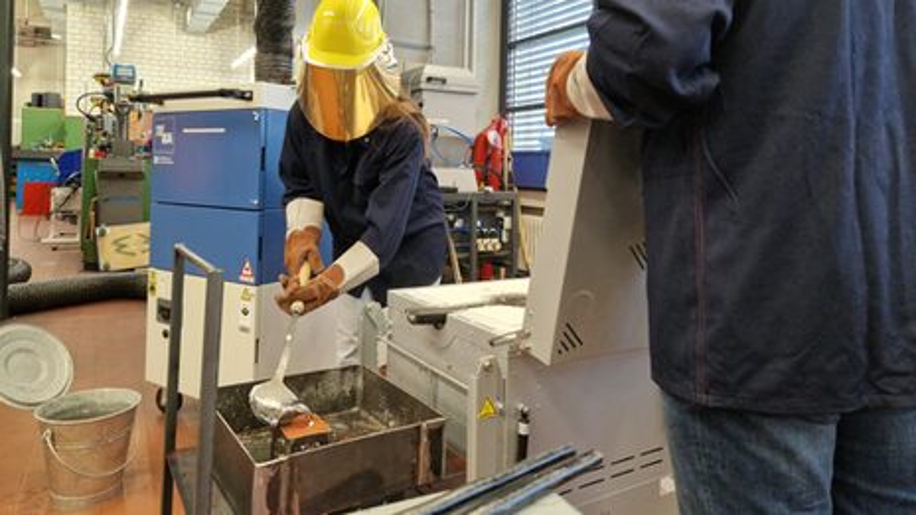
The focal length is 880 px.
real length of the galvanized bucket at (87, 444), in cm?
Around 38.4 cm.
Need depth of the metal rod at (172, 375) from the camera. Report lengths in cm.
Around 196.9 cm.
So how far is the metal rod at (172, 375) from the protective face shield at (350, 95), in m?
Around 0.842 m.
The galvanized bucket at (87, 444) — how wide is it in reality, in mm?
Around 269 mm.
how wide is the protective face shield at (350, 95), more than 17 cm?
Yes.
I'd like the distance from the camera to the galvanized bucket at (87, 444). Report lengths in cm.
Around 267.7 cm.
